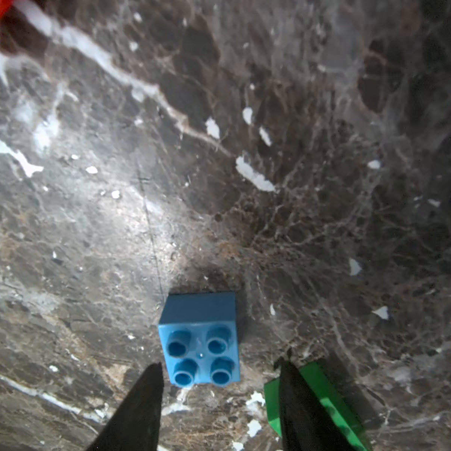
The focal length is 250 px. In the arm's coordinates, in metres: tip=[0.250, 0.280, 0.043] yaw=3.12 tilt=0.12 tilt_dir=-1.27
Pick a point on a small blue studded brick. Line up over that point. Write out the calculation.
Small blue studded brick: at (198, 339)
Where the gripper would land: (218, 356)
Gap right in the image ~ -0.008 m
Gap up in the image ~ 0.006 m
Image right, in the arm's axes = (cos(yaw), sin(yaw)) = (cos(3.12), sin(3.12)) = (-1.000, 0.022)
Image up, in the arm's axes = (-sin(yaw), cos(yaw)) = (-0.022, -1.000)
Move = gap right * image right + gap up * image up = -0.008 * (-1.000, 0.022) + 0.006 * (-0.022, -1.000) = (0.008, -0.006) m
New position = tip + move = (0.250, 0.280) + (0.008, -0.006) = (0.258, 0.274) m
Length of the move = sqrt(0.008**2 + (-0.006)**2) = 0.010 m
Lined up already (within 0.02 m)? 0.010 < 0.02, so yes
